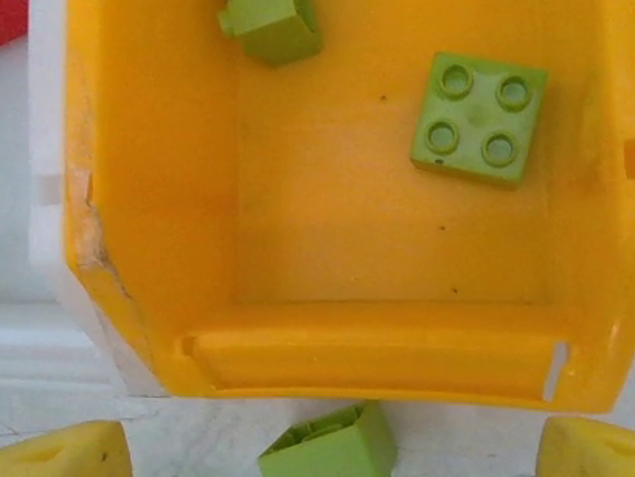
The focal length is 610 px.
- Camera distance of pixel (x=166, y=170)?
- Roughly 0.164 m from the viewpoint.
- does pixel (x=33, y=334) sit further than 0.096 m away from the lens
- yes
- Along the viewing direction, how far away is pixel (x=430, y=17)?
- 0.190 m from the camera.
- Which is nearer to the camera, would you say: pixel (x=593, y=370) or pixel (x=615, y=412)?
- The closer one is pixel (x=593, y=370).
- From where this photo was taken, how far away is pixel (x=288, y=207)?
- Its depth is about 0.200 m.
